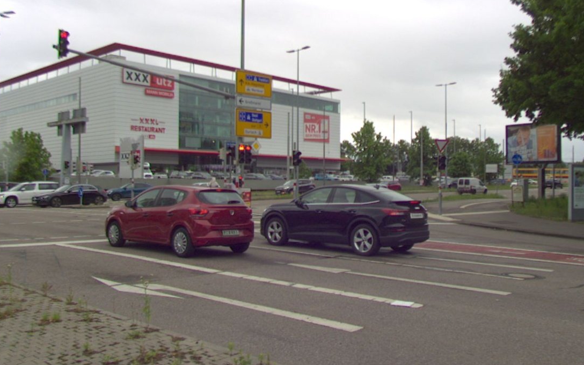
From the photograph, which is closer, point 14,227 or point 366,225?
point 366,225

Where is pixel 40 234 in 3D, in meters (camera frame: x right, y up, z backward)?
(-7.17, -1.45, -15.63)

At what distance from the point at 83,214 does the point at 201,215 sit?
53.9ft

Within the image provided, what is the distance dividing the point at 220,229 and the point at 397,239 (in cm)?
383

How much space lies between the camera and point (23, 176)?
61441 millimetres

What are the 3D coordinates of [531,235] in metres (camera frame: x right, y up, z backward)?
(8.28, -1.79, -18.25)

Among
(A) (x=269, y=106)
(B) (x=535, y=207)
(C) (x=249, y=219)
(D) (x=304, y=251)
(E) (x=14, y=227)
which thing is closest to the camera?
(C) (x=249, y=219)

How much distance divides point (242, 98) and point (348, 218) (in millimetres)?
12405

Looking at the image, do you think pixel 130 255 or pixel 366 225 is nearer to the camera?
pixel 130 255

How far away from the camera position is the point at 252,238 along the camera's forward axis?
11.7 meters

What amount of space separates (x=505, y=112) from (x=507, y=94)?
256 cm

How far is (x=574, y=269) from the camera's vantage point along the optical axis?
10296mm

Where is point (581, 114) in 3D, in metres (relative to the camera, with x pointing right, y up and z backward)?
(13.49, 3.09, -24.40)

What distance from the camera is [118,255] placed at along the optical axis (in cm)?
1130

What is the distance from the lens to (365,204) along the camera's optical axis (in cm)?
1197

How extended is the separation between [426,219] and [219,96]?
13049mm

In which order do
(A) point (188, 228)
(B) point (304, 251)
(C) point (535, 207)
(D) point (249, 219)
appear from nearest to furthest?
(A) point (188, 228)
(D) point (249, 219)
(B) point (304, 251)
(C) point (535, 207)

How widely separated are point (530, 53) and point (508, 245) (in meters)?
11.6

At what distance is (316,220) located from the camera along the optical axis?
12.9m

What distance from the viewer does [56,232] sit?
16.3 metres

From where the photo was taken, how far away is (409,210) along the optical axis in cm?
1184

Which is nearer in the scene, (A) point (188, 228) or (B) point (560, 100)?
(A) point (188, 228)

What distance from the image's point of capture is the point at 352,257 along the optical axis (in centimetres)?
1178
